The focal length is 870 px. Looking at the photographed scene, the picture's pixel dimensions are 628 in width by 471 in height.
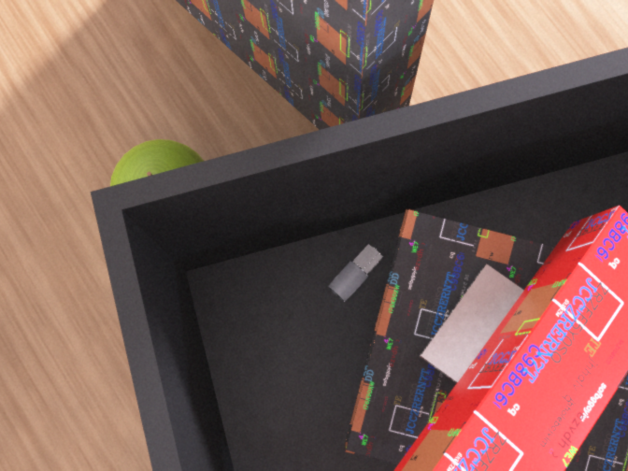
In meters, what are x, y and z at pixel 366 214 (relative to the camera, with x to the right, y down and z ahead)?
(0.032, -0.013, 0.527)

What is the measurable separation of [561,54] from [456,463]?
320mm

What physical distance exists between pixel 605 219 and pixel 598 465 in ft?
0.437

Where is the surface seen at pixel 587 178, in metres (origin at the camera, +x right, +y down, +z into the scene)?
(0.172, -0.036, 0.552)

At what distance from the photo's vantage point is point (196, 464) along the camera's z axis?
1.306 ft

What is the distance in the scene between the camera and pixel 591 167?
0.553 meters

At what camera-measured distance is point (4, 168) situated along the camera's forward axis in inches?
22.29

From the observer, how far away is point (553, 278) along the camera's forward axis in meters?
0.401

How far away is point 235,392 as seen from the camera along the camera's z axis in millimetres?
530

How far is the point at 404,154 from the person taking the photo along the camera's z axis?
0.420 meters

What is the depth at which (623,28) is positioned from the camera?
1.885ft

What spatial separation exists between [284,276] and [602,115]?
0.690 feet

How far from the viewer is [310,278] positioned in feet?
1.782

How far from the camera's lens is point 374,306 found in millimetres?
538

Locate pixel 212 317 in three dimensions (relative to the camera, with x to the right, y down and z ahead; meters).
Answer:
(-0.063, 0.051, 0.540)

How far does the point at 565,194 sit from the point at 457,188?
7.7 centimetres

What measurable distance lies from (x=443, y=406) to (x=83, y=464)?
9.66 inches
